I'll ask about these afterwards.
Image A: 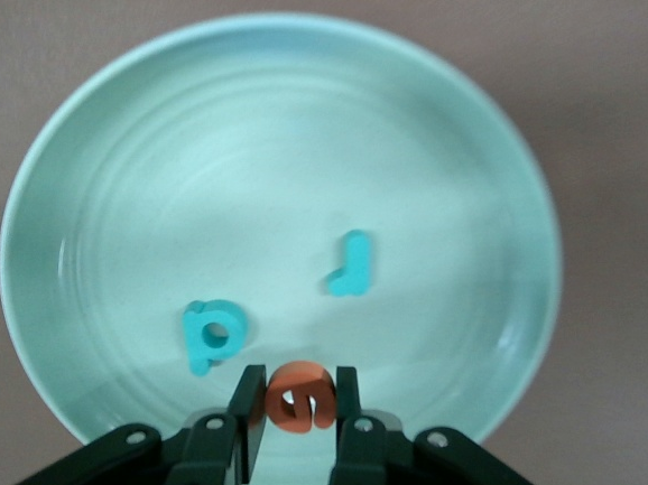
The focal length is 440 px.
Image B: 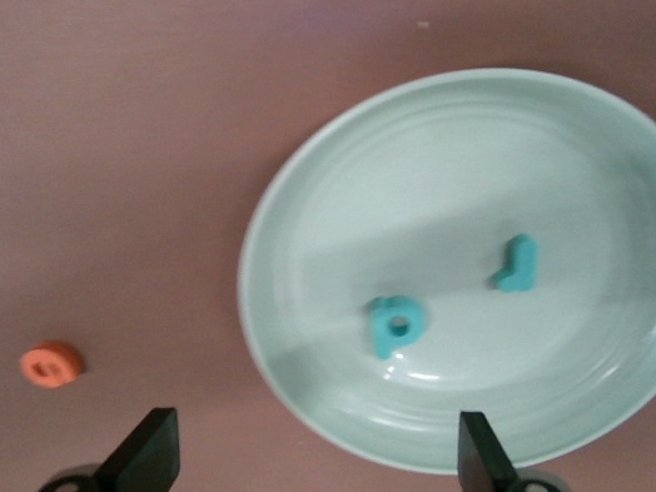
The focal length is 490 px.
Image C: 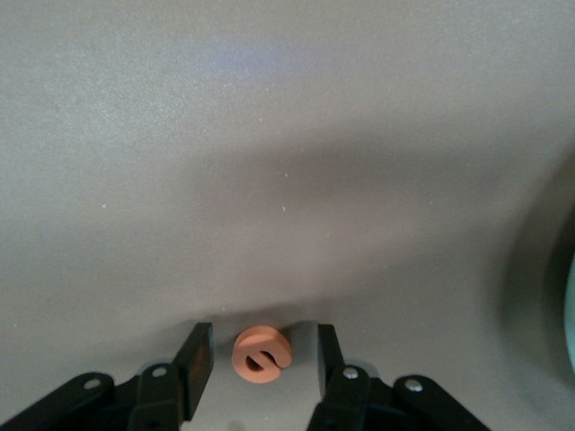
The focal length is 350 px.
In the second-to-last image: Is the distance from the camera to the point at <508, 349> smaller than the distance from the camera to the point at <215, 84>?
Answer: nope
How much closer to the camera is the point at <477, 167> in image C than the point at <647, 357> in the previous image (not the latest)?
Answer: 6.8 cm
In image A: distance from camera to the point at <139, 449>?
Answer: 10.7 cm
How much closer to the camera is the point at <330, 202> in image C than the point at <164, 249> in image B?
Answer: 8.6 cm
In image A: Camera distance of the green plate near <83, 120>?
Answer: 13.7 cm
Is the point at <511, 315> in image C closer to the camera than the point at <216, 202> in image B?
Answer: yep
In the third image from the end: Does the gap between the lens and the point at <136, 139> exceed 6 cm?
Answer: yep
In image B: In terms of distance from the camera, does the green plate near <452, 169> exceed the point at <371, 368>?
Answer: nope
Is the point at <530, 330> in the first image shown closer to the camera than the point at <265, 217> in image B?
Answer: yep
